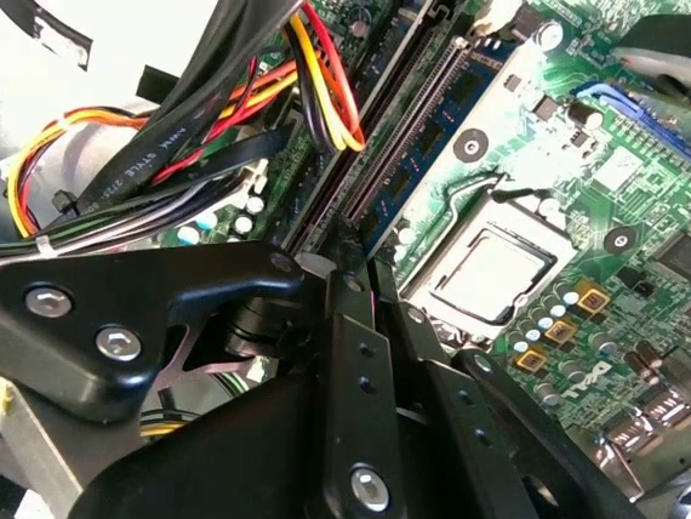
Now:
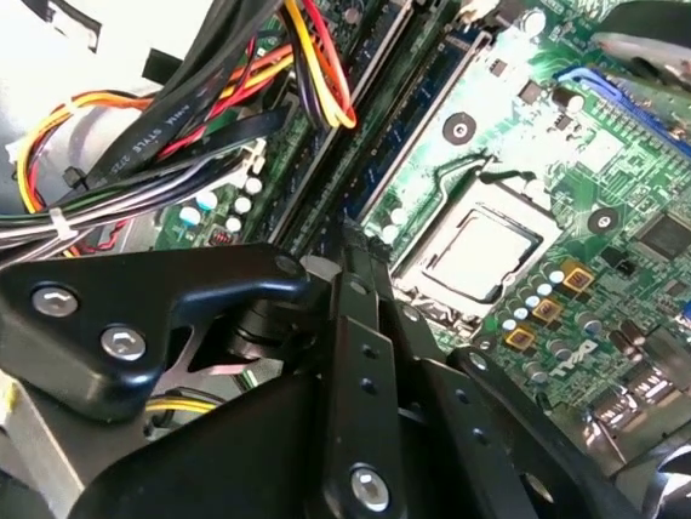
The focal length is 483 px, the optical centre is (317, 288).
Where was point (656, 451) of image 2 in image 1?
[676, 482]
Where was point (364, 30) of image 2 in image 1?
[371, 44]
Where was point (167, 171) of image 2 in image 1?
[163, 195]
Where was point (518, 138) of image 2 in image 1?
[532, 156]
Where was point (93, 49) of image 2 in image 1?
[84, 66]
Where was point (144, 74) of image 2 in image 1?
[139, 93]
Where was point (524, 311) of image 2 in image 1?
[536, 332]
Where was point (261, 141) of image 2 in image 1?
[262, 160]
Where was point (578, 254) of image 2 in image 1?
[593, 274]
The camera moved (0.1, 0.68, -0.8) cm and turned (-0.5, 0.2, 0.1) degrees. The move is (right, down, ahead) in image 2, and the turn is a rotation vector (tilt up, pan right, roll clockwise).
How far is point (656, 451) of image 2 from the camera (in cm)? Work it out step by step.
Same point in image 1: (676, 482)
Lens distortion: small
With the camera's turn undone = (676, 482) rotated by (0.5, -0.2, -0.1) degrees = (672, 476)
Shift in y = 476 - 451 = 25 px
Pixels from centre = 476 - 288 = 188 px
Depth = (focal length * move down - pixels from centre * move ahead) / shift = (483 * 0.68 - 188 * (-0.8)) / 25 = (328.44 - (-150.4)) / 25 = 478.84 / 25 = 19.2 cm
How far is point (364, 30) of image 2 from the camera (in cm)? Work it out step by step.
Same point in image 1: (371, 44)
Lens distortion: small
With the camera's turn undone = (371, 44) rotated by (0.5, -0.2, -0.1) degrees = (369, 39)
Shift in y = 39 - 30 = 9 px, too small to triangulate
Estimated depth: about 14.8 cm
